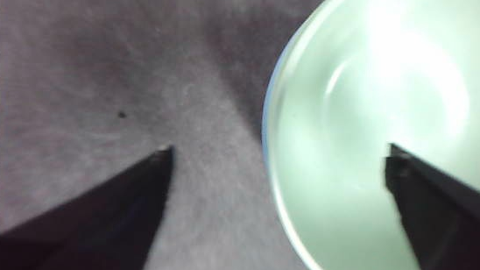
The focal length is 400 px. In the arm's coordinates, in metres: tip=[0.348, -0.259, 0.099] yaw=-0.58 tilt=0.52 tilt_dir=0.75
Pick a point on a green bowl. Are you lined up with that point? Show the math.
Green bowl: at (427, 55)
Going straight down, the gripper lands at: (269, 153)
Offset right in the image ≈ 0.092 m
Offset up in the image ≈ 0.051 m
Image right, in the arm's axes = (cos(yaw), sin(yaw)) = (cos(-0.58), sin(-0.58)) = (0.836, -0.548)
Image up, in the arm's axes = (-sin(yaw), cos(yaw)) = (0.548, 0.836)
Move = offset right · image right + offset up · image up = 0.092 · (0.836, -0.548) + 0.051 · (0.548, 0.836) = (0.105, -0.008) m
New position = tip + move = (0.348, -0.259) + (0.105, -0.008) = (0.453, -0.267) m
Length of the move = √(0.105² + (-0.008)²) = 0.105 m
Lined up (within 0.02 m)? 0.105 ≥ 0.02, so no
